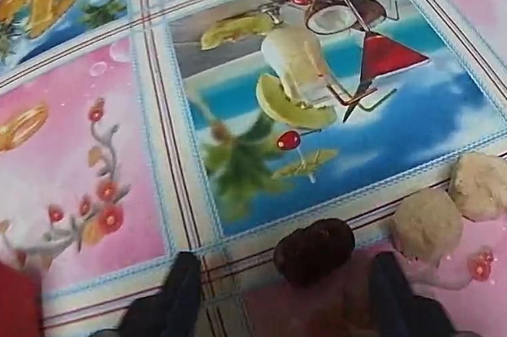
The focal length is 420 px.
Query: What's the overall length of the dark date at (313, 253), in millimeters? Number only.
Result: 27
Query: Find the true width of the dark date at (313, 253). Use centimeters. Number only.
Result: 1.8
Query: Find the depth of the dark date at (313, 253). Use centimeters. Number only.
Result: 12.7
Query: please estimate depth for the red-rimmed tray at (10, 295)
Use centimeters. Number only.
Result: 11.7
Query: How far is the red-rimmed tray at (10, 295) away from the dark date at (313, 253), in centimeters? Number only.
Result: 10.6
